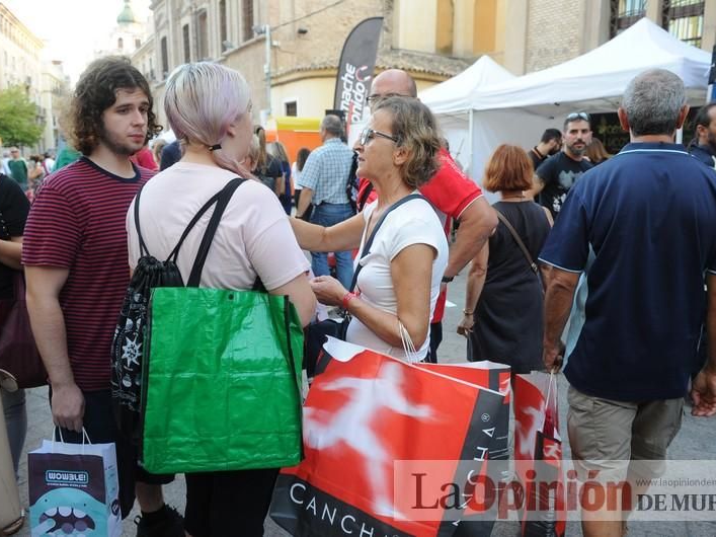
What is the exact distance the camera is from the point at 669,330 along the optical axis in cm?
204

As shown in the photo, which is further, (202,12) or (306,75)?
(202,12)

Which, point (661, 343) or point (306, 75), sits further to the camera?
point (306, 75)

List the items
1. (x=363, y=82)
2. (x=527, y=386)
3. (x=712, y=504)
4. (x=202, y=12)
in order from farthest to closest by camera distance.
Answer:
(x=202, y=12) > (x=363, y=82) > (x=712, y=504) > (x=527, y=386)

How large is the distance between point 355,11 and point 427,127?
22064 mm

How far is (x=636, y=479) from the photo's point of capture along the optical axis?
230 centimetres

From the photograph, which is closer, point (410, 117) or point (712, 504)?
point (410, 117)

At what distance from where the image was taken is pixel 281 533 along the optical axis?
274cm

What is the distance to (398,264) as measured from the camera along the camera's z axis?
70.8 inches

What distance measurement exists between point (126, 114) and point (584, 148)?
4597 millimetres

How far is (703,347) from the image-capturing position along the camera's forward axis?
3.90 meters

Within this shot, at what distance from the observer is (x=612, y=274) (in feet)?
6.68

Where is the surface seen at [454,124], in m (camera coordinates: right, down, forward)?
(1.88, -2.81, 11.31)

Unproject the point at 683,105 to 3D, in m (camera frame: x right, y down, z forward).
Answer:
(1.18, -0.59, 2.07)

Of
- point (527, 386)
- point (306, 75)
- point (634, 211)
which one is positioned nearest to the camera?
point (634, 211)

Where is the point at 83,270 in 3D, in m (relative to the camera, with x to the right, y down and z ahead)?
(-0.90, 0.00, 1.94)

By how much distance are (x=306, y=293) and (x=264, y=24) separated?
21.4m

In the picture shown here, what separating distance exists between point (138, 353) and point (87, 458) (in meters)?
0.55

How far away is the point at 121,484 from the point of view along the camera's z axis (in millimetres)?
2151

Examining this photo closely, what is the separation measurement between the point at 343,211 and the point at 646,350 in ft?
14.9

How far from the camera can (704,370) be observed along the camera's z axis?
2189 millimetres

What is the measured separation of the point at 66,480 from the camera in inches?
74.1

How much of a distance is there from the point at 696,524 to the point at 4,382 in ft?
10.3
